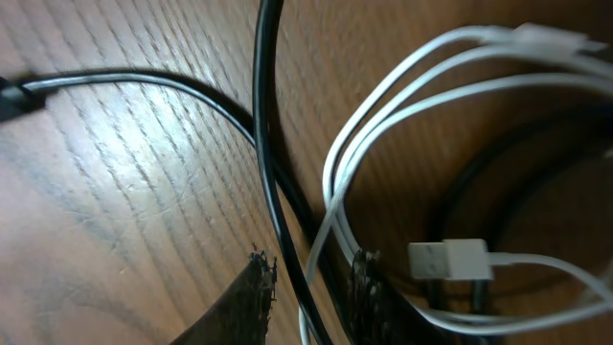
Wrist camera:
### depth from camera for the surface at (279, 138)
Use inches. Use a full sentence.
From where the picture was taken, the surface at (279, 138) is about 4.3 inches away.

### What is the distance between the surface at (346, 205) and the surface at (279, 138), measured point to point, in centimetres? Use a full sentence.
The actual distance between the surface at (346, 205) and the surface at (279, 138) is close to 3.5 centimetres.

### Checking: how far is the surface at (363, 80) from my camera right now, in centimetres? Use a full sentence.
In this image, the depth of the surface at (363, 80) is roughly 10.1 centimetres.

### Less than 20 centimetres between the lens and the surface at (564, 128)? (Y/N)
Y.

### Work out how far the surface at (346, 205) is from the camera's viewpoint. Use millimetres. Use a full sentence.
From the lens, the surface at (346, 205) is about 115 millimetres away.

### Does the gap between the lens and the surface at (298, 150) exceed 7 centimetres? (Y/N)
Y.

